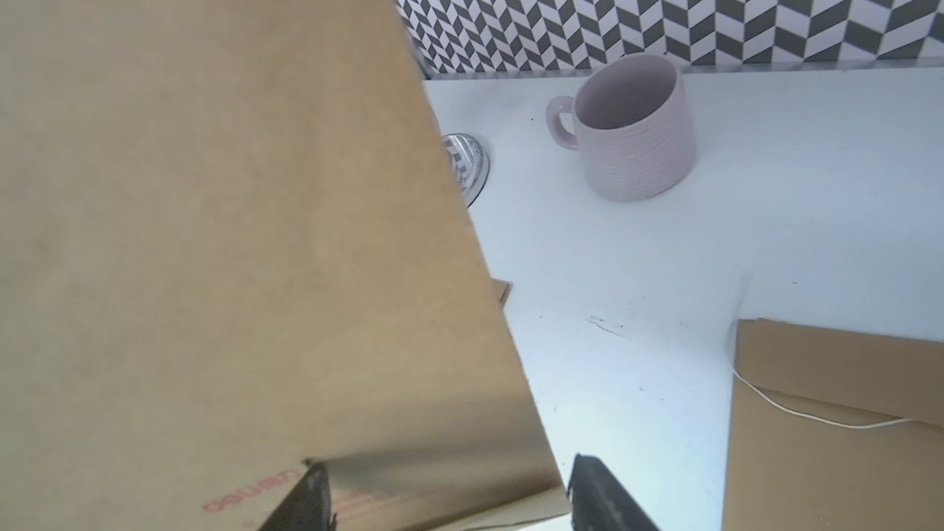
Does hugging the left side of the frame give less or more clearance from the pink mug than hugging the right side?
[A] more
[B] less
[A]
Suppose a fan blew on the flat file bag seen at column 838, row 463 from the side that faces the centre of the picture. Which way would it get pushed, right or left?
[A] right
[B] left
[A]
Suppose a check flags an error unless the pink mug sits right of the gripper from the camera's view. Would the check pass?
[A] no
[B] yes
[B]
